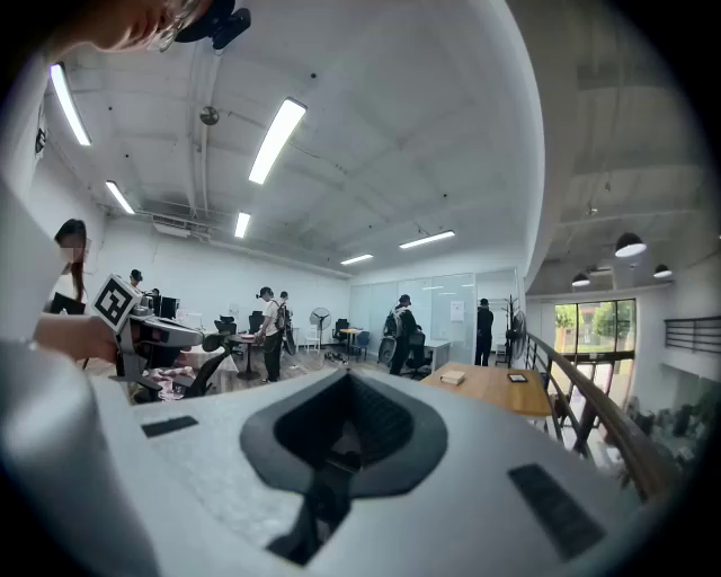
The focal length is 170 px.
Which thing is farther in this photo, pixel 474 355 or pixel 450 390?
pixel 474 355

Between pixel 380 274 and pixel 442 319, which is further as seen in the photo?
pixel 380 274

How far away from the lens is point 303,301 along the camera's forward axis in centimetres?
543.0

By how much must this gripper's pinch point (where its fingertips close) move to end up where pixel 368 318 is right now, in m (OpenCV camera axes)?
(0.510, 1.006, 5.505)

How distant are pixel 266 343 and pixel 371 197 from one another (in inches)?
135.77

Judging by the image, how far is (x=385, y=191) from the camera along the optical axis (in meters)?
3.097

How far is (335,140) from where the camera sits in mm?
2060

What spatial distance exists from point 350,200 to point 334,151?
1227mm

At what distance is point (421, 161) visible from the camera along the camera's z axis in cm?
229.4

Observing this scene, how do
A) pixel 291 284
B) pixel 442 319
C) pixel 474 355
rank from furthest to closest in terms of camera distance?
pixel 291 284
pixel 442 319
pixel 474 355

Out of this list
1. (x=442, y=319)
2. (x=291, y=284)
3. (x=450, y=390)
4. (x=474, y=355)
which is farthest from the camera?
(x=291, y=284)

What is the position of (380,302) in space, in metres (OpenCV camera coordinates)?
(0.845, 0.505, 5.387)

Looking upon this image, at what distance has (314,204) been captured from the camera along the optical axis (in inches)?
141.07

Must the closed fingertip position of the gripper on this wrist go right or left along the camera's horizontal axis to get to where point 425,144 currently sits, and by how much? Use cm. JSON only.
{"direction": "right", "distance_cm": 107.0}

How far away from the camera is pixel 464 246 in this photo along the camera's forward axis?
147.22 inches

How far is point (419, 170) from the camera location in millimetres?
2484

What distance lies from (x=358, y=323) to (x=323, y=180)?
456.8 cm

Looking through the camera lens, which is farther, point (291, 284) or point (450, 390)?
point (291, 284)

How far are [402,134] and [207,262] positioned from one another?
16.851 feet

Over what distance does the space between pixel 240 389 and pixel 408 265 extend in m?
4.859

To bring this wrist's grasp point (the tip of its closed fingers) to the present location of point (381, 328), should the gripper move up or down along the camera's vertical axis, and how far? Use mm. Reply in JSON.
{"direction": "down", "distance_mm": 1253}

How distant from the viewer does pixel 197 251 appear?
137.37 inches

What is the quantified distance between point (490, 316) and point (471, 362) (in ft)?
3.703

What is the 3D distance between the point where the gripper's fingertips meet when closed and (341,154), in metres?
3.125

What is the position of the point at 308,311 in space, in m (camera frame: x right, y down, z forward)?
(-1.526, 0.823, 5.503)

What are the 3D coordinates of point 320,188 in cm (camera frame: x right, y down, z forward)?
(-67.3, -198.3, 310.9)

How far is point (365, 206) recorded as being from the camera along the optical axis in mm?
3641
